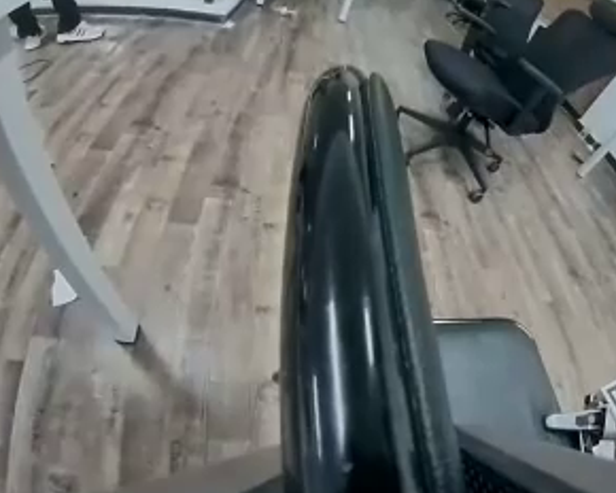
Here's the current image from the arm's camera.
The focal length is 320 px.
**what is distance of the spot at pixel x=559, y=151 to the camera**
About 200.7 cm.

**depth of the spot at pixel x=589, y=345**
About 95.8 cm.

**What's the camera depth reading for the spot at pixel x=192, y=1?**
About 200.6 cm.

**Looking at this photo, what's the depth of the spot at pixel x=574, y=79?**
About 97.3 cm.

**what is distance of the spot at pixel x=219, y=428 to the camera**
About 70.3 cm.

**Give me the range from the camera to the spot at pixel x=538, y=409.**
About 42.5 cm.

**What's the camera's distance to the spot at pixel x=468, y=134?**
About 142.9 cm.

